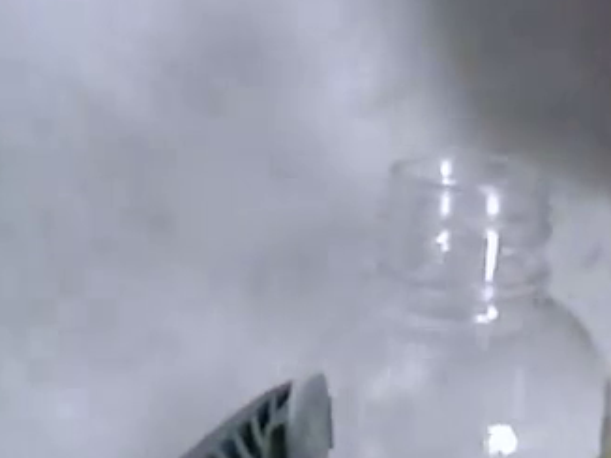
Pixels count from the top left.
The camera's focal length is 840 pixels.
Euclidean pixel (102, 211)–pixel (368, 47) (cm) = 5.7
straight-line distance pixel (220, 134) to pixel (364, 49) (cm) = 2.9
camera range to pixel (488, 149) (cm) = 14.2
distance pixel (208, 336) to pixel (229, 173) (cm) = 3.2
